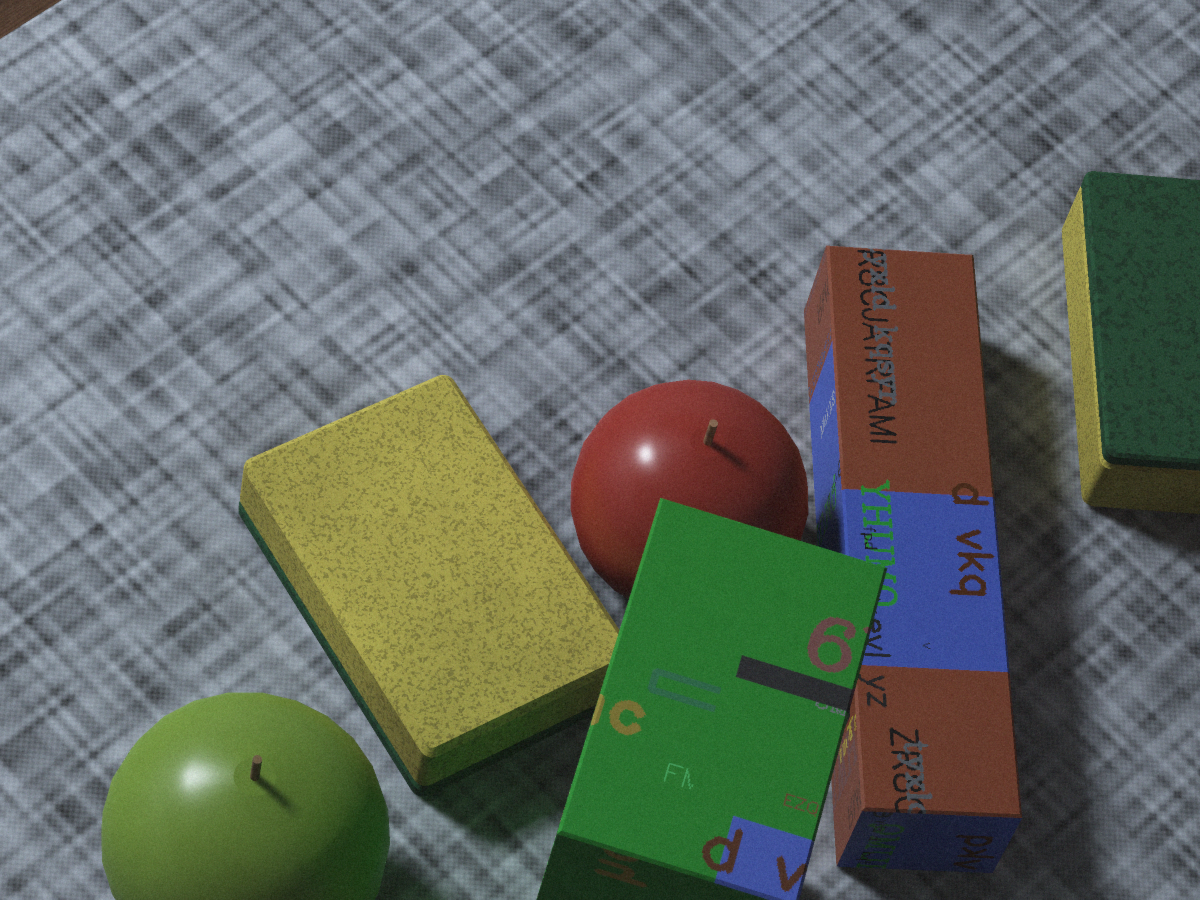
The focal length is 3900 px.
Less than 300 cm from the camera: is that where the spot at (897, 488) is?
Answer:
yep
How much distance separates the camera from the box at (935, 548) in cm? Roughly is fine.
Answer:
113 cm
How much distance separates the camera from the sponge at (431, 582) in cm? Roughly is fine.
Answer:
111 cm
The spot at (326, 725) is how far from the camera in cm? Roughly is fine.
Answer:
104 cm
